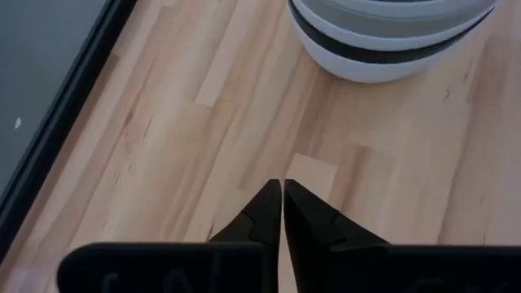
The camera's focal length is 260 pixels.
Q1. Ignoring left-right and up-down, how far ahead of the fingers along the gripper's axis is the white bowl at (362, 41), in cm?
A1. 9.0 centimetres.

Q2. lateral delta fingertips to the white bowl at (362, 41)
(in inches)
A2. 2.2 inches to the right.

